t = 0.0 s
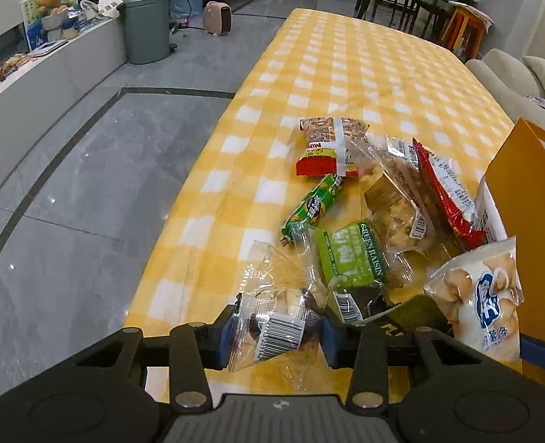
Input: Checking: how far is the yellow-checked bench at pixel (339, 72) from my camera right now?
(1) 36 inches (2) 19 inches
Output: 2
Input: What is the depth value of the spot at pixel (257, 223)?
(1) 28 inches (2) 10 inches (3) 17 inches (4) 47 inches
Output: 2
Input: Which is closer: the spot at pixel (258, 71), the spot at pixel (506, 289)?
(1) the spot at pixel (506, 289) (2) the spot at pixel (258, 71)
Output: 1
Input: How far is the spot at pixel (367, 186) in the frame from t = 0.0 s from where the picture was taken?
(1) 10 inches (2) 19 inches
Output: 1
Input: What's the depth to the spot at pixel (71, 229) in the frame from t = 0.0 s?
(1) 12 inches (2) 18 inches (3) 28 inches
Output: 3
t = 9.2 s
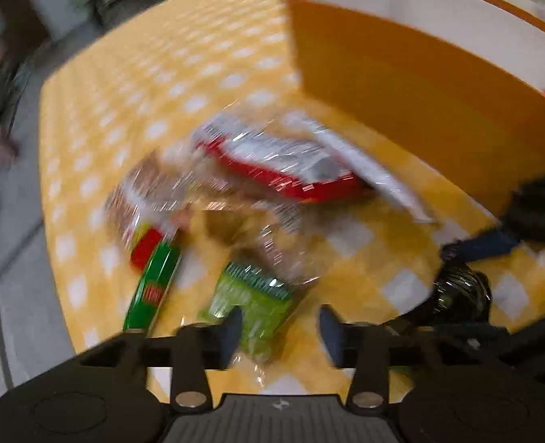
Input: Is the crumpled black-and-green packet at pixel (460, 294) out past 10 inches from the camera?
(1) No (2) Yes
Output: 1
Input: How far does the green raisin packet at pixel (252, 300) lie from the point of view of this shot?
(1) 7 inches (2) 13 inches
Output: 1
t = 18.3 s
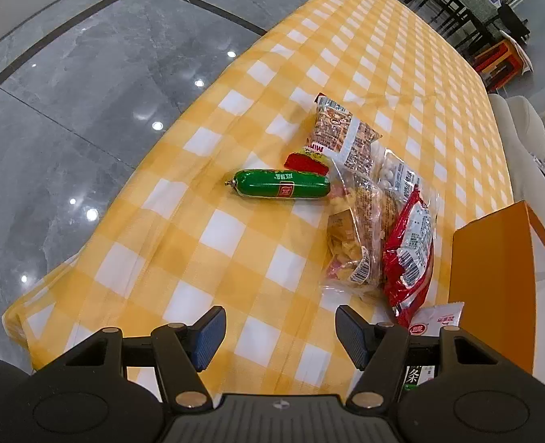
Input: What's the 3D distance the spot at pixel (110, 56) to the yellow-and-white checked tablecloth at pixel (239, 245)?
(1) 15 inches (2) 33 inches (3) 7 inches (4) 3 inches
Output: 2
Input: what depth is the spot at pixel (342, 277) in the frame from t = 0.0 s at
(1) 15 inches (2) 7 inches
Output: 2
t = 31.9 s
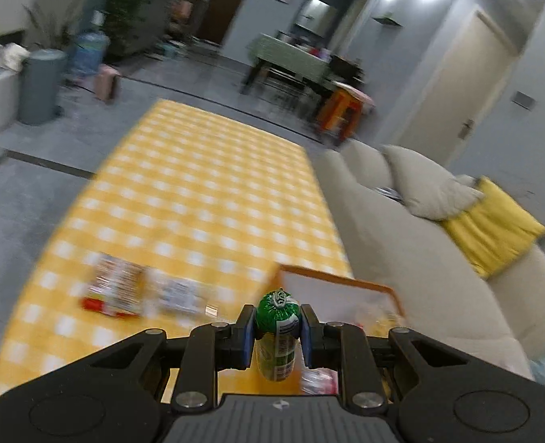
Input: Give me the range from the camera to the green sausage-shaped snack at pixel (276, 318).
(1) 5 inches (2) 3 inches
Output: 1
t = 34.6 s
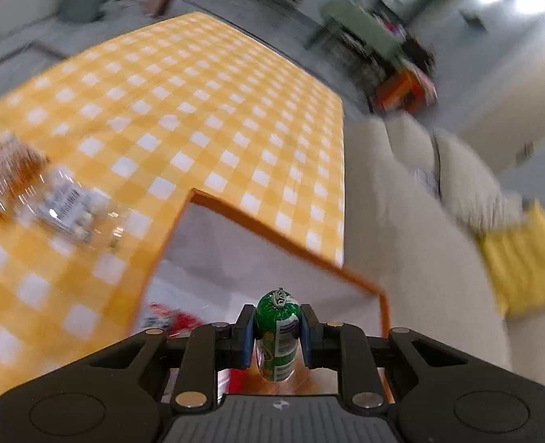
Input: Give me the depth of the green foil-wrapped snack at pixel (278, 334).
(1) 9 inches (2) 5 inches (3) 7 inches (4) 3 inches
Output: 2
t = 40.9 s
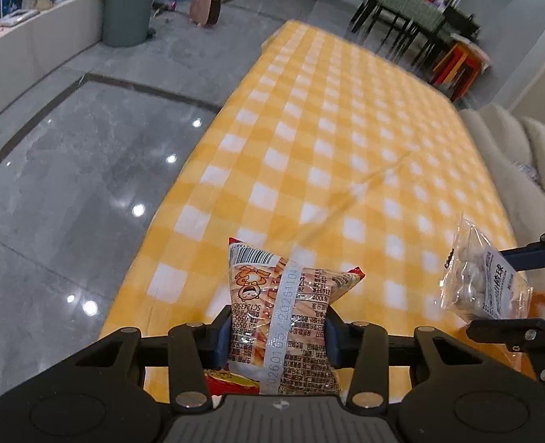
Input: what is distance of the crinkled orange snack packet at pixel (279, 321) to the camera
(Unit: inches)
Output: 5 inches.
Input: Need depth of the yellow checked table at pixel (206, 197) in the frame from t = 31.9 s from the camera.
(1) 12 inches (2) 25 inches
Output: 2
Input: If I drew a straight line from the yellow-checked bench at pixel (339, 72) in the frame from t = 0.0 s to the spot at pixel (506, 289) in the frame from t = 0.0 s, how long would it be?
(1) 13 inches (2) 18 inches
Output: 2
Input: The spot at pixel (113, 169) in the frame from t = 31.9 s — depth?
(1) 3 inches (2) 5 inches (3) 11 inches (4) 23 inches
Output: 4
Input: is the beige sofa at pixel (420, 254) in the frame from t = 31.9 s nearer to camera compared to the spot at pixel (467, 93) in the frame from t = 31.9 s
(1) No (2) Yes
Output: 2
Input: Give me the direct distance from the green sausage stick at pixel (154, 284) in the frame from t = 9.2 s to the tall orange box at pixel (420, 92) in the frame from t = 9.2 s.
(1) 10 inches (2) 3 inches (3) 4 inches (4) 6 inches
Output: 1
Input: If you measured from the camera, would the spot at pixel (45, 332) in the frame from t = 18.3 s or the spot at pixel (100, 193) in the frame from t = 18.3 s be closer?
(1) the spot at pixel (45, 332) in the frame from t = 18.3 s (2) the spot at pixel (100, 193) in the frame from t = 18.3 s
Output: 1
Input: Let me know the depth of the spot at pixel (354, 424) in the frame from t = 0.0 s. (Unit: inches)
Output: 2 inches.
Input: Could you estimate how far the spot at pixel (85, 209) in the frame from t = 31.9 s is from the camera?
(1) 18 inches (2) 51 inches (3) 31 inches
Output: 1
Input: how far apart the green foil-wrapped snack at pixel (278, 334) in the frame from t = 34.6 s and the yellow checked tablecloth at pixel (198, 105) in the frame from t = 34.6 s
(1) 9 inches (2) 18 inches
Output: 2
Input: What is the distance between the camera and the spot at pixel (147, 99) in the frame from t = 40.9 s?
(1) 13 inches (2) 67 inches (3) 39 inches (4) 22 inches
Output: 3
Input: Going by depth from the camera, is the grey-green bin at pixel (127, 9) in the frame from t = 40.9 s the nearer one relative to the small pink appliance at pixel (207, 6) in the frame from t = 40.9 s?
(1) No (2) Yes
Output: 2
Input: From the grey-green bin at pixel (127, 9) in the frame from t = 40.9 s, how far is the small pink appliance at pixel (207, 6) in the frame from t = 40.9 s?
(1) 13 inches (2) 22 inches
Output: 2
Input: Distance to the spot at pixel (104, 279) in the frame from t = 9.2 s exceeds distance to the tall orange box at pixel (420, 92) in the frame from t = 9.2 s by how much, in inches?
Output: 2 inches.
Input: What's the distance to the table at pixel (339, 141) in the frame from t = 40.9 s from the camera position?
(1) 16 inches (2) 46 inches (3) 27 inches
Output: 1
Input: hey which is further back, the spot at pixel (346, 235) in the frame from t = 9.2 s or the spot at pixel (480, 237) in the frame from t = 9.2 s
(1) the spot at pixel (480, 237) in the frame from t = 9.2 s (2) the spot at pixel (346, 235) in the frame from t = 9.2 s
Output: 2
